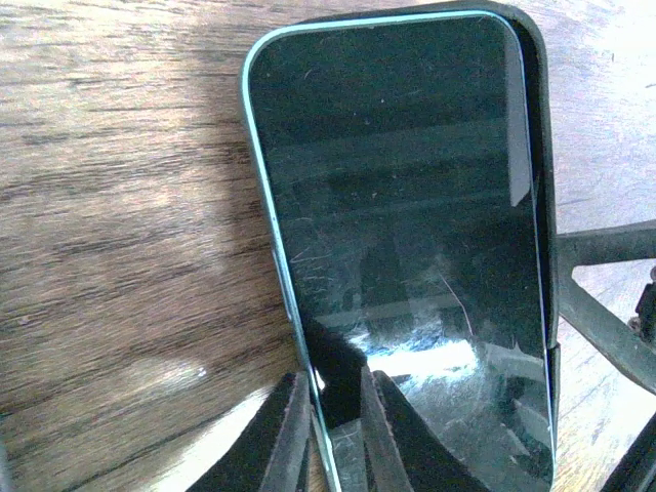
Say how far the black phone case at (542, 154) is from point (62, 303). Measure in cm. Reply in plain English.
A string stretched from the black phone case at (542, 154) to point (62, 303) would measure 11.6 cm.

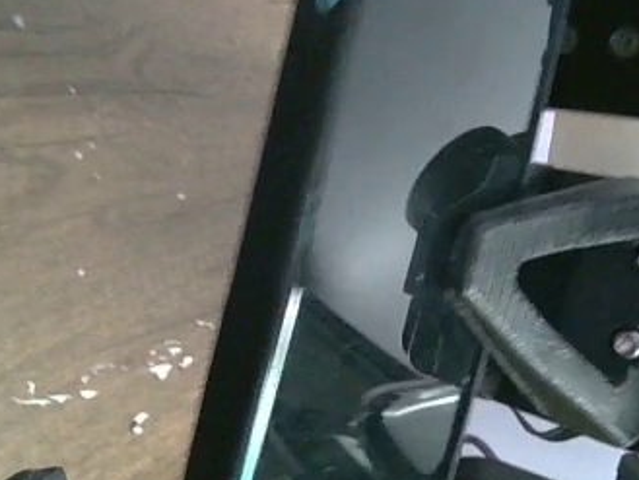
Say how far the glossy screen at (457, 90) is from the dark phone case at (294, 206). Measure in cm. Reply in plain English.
A string stretched from the glossy screen at (457, 90) to the dark phone case at (294, 206) would measure 4.5 cm.

